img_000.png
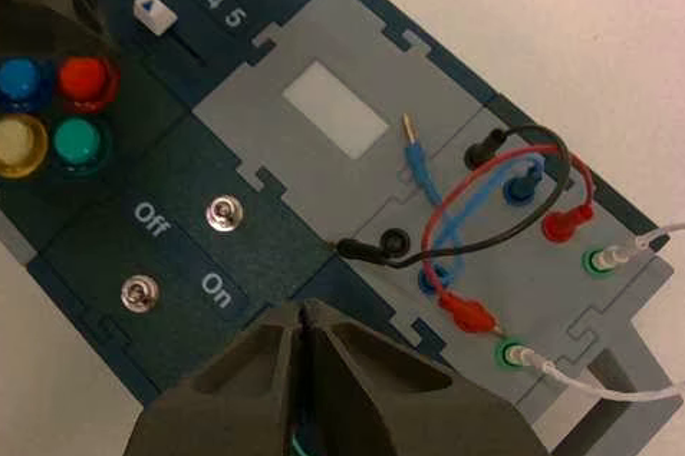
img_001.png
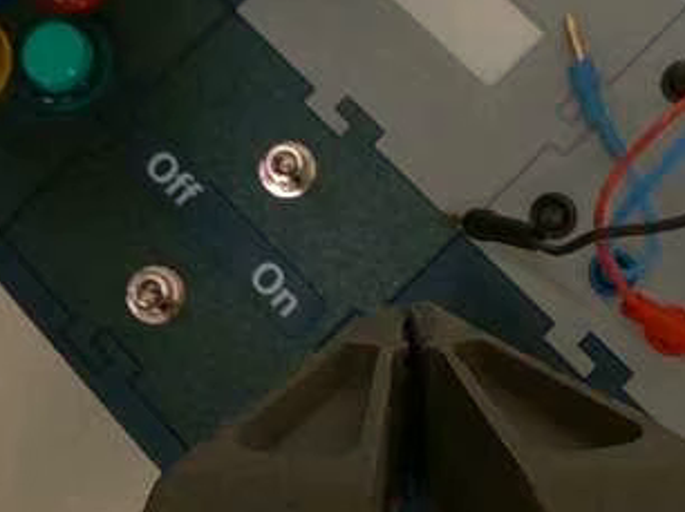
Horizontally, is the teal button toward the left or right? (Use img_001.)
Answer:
Left
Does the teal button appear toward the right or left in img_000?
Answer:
Left
